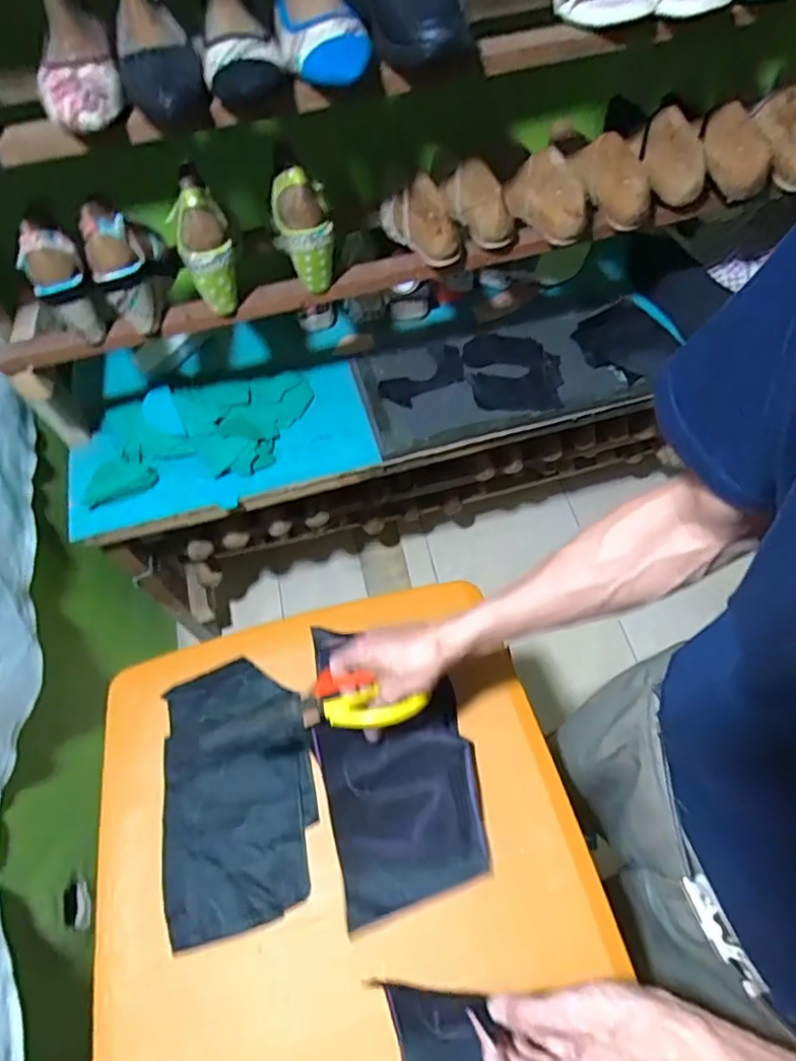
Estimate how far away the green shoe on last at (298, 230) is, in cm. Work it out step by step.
Edge pixels: (290, 166), (320, 294)
Physical span ~ 16.9 cm
Span in pixels = sqrt((320 - 290)**2 + (294 - 166)**2) = 131 px
Focal length ~ 600 px
Depth = focal length * physical span / span in pixels = 600 * 16.9 / 131 = 77.4 cm
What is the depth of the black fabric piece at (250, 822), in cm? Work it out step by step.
Edge pixels: (239, 659), (239, 934)
Physical span ~ 29.9 cm
Span in pixels = 934 - 659 = 275 px
Depth = focal length * physical span / span in pixels = 600 * 29.9 / 275 = 65.2 cm
